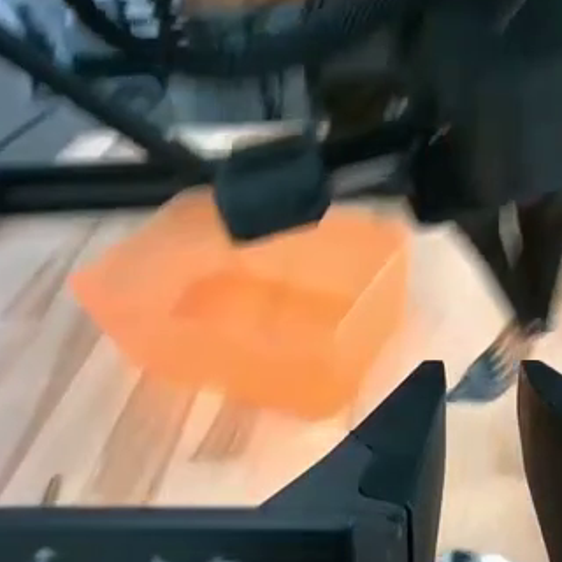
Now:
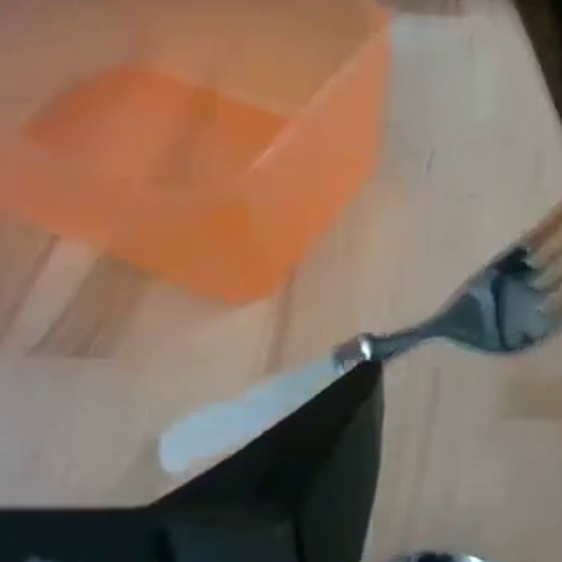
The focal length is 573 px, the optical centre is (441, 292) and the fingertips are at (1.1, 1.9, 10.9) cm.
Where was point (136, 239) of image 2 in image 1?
[252, 381]
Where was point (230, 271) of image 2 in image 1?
[318, 396]
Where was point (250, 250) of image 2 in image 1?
[331, 381]
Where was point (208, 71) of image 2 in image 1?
[281, 272]
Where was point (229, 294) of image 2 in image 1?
[314, 412]
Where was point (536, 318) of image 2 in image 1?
[498, 385]
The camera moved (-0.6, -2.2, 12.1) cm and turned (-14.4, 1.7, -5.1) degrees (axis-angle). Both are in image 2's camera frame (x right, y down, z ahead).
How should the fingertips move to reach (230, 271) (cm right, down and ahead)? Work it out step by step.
In image 1: (318, 396)
Lens distortion: small
Corrected for the turn = (318, 396) rotated by (14.4, -1.7, 5.1) degrees = (299, 239)
Disparity in x = 299 − 230 = 69 px
Pixels from centre = 299 − 441 = -142 px
Depth = (focal length × move right − pixels from centre × move ahead) ÷ disparity = (573 × (-0.6) − (-142) × 12.1) ÷ 69 = (-343.8 − (-1718.2)) ÷ 69 = 1374.4 ÷ 69 = 19.9 cm
Right of the camera = (x − centre x) × depth ÷ focal length = (230 − 441) × 19.9 ÷ 573 = -7.3 cm
Down from the camera = (y − centre y) × depth ÷ focal length = (271 − 292) × 19.9 ÷ 573 = -0.7 cm
Offset = (right, down, depth) − fingertips = (-7.3, -0.7, 19.9) − (1.1, 1.9, 10.9) = (-8.4, -2.6, 9.0) cm
Between the fingers? no
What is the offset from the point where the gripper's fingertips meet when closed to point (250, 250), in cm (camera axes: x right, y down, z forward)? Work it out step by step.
In image 1: (331, 381)
Lens distortion: small
Corrected for the turn = (331, 381) rotated by (14.4, -1.7, 5.1) degrees = (313, 225)
Disparity in x = 313 − 250 = 63 px
Pixels from centre = 313 − 441 = -128 px
Depth = (focal length × move right − pixels from centre × move ahead) ÷ disparity = (573 × (-0.6) − (-128) × 12.1) ÷ 63 = (-343.8 − (-1548.8)) ÷ 63 = 1205 ÷ 63 = 19.1 cm
Right of the camera = (x − centre x) × depth ÷ focal length = (250 − 441) × 19.1 ÷ 573 = -6.4 cm
Down from the camera = (y − centre y) × depth ÷ focal length = (250 − 292) × 19.1 ÷ 573 = -1.4 cm
Offset = (right, down, depth) − fingertips = (-6.4, -1.4, 19.1) − (1.1, 1.9, 10.9) = (-7.5, -3.3, 8.2) cm
Between the fingers? no
